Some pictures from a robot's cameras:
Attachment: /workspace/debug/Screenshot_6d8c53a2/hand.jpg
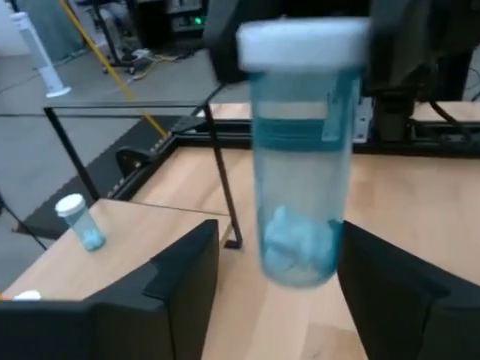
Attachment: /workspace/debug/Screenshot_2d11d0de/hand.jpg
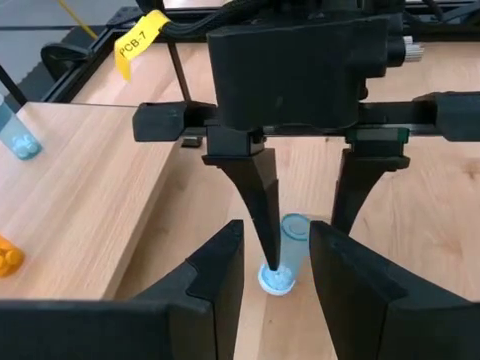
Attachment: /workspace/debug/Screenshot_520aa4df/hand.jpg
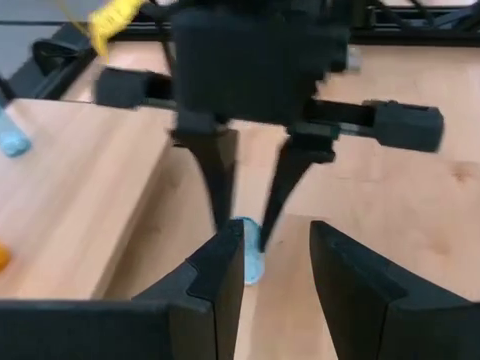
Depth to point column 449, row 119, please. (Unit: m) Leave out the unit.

0.33

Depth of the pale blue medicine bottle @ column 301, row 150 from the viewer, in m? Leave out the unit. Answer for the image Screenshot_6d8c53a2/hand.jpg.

0.06

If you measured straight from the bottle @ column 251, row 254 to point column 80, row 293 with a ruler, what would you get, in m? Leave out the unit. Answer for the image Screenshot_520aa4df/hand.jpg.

0.11

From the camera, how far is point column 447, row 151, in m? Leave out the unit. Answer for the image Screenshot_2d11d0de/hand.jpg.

0.30

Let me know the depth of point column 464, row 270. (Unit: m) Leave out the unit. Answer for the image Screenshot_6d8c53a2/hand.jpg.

0.30

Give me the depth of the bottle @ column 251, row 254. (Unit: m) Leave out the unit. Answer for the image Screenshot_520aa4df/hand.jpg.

0.20

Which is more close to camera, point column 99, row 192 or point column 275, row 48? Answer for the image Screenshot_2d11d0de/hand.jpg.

point column 275, row 48

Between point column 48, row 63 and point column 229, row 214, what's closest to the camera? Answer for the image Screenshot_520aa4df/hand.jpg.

point column 229, row 214

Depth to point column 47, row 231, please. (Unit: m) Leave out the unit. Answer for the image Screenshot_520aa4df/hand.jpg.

0.24

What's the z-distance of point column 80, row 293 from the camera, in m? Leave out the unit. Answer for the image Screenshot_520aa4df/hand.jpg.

0.21

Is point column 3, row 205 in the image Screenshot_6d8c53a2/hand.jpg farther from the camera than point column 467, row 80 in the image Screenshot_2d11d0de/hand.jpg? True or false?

true

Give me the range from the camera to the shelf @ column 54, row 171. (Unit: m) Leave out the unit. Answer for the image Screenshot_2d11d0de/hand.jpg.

0.29

